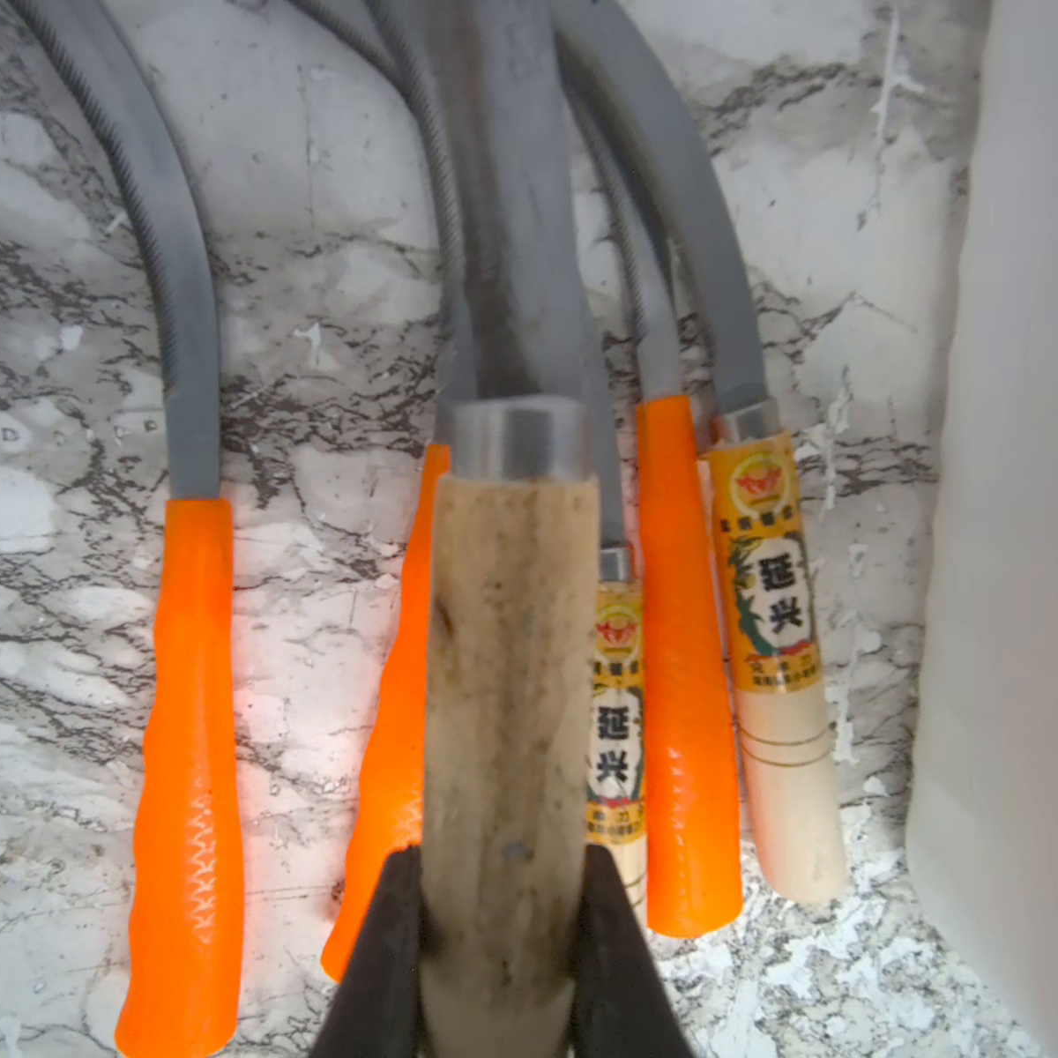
The true length of the outermost orange handle at (687,725), not its pixel size, is 0.144 m.
Looking through the camera, the outermost orange handle at (687,725) is about 0.165 m away.
Measured across, the outermost orange handle at (687,725) comes to 0.021 m.
The Euclidean distance from the orange-handled sickle at (392,765) to the outermost orange handle at (687,725) measures 0.082 m.
